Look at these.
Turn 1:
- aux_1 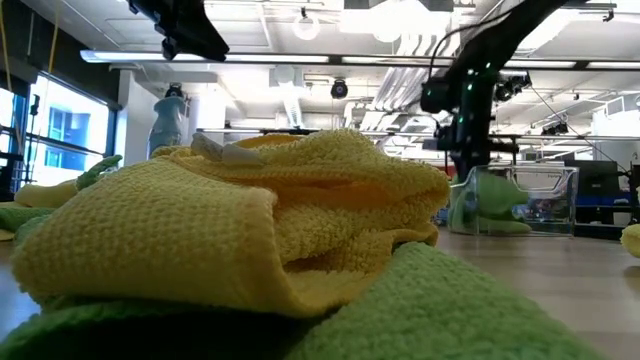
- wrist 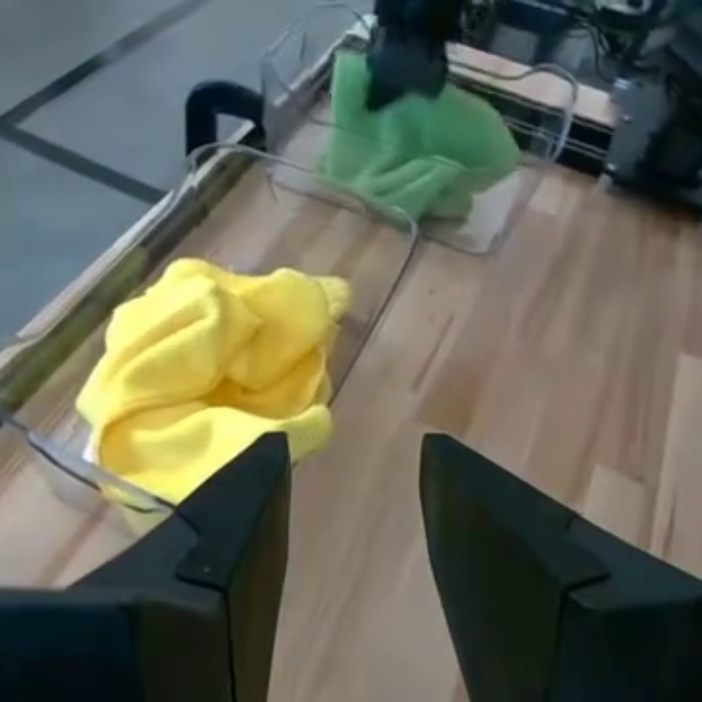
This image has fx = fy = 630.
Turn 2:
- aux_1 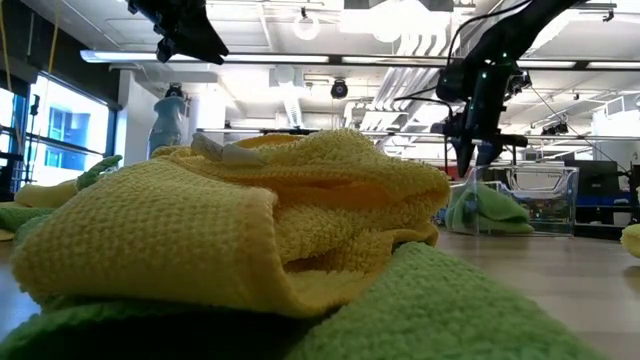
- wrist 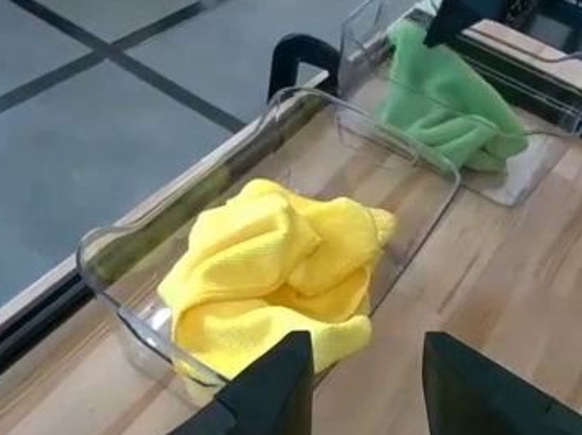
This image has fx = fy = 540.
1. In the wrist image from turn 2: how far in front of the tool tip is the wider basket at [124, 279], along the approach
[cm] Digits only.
30.9
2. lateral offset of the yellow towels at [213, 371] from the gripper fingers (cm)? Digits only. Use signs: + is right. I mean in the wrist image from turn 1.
-6.2
